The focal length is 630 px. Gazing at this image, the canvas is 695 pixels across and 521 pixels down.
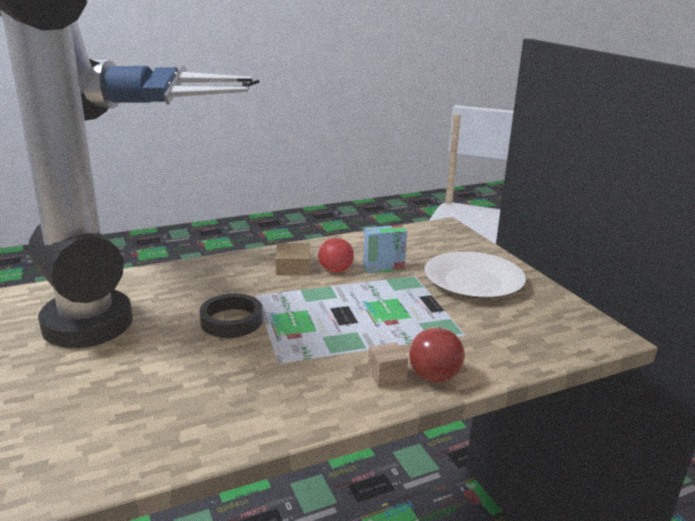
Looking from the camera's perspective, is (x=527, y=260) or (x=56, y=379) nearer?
(x=56, y=379)

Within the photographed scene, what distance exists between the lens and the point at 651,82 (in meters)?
1.069

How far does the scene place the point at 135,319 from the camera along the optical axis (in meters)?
1.011

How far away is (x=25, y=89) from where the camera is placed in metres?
0.800

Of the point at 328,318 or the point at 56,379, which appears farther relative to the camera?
the point at 328,318

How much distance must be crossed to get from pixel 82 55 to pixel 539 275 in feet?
2.824

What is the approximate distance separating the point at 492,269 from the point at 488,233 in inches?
44.59

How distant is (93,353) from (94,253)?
150 millimetres

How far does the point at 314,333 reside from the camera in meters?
0.987

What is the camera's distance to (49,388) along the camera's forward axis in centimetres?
84.9

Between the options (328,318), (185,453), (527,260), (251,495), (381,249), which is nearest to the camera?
(185,453)

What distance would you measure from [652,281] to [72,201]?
972 millimetres

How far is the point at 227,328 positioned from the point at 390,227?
1.230ft

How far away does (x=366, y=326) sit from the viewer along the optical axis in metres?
1.006

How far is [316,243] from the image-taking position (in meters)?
1.294

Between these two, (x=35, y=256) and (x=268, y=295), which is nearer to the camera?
(x=35, y=256)

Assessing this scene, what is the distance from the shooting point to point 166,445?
0.756 metres

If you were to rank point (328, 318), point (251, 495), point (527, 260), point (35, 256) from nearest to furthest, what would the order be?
point (35, 256) → point (328, 318) → point (527, 260) → point (251, 495)

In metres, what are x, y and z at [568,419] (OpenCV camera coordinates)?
(0.492, 0.355, 1.406)

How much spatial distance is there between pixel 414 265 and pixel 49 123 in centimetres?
67.5

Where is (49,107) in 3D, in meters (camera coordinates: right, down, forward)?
(-0.383, -0.197, 0.811)

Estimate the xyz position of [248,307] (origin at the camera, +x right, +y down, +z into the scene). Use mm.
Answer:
(-162, 78, 1037)

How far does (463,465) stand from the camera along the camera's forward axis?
187.0cm
